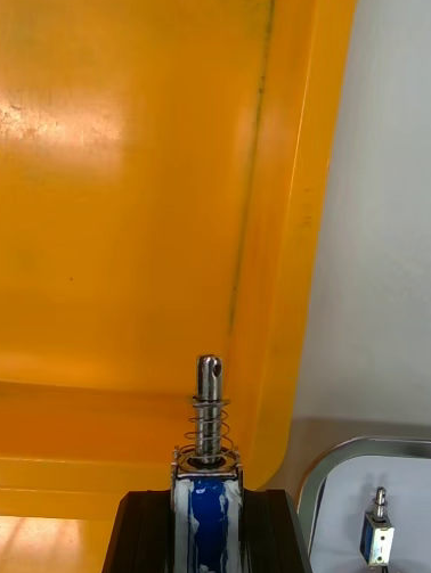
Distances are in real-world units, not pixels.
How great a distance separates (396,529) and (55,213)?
29.3 centimetres

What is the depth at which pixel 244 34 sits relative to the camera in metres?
0.229

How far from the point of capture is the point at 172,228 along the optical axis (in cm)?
24.5

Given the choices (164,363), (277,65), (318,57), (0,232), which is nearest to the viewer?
(318,57)

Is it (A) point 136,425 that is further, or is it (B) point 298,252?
(A) point 136,425

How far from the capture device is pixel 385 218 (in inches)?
10.09

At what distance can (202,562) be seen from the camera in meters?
0.090

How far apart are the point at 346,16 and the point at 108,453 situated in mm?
207

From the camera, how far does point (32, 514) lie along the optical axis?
197 mm

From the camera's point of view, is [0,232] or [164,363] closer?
[0,232]

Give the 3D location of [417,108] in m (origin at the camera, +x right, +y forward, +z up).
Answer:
(0.111, 0.246, 0.097)

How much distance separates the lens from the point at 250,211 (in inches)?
9.57

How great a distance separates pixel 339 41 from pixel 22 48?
0.153 meters

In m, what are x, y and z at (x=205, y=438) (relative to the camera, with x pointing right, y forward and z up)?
(-0.002, 0.097, -0.033)

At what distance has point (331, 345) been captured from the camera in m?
0.267

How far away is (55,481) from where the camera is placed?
19.5 centimetres

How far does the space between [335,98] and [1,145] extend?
0.165 meters

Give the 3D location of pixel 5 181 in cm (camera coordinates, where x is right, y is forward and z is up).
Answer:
(-10.9, 23.1, 5.4)

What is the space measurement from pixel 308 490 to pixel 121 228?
7.06 inches

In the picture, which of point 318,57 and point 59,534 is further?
point 59,534

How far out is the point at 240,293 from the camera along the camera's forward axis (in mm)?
251

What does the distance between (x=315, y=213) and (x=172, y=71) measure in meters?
0.112

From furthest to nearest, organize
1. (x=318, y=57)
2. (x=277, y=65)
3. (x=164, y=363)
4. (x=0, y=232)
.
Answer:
(x=164, y=363), (x=0, y=232), (x=277, y=65), (x=318, y=57)
